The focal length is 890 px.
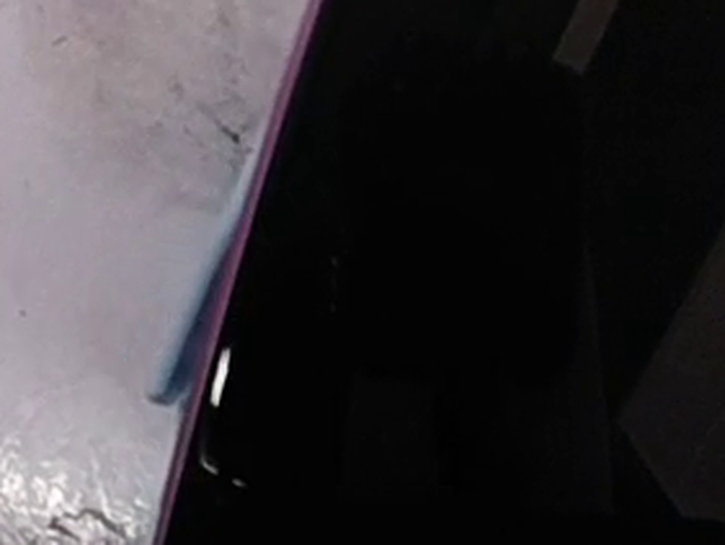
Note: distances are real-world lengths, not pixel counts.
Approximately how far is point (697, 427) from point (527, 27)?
0.132ft

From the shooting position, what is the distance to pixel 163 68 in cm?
9.1

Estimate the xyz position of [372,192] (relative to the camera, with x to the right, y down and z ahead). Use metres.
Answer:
(0.001, -0.007, 0.080)

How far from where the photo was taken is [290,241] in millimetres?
81

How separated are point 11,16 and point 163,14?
18mm

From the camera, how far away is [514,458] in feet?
0.254

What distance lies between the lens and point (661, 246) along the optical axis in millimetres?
78

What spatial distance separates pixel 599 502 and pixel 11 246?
0.066m

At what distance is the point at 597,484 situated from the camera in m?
0.077

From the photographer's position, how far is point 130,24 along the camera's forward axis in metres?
0.092

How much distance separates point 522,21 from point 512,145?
12mm

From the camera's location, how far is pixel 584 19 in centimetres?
8.0

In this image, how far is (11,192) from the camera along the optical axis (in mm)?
93

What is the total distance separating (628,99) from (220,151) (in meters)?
0.041

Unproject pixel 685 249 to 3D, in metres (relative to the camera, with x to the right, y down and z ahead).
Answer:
(0.029, -0.003, 0.078)

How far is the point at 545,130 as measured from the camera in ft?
0.262

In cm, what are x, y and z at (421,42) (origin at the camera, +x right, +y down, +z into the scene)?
(0.5, -2.1, 8.1)
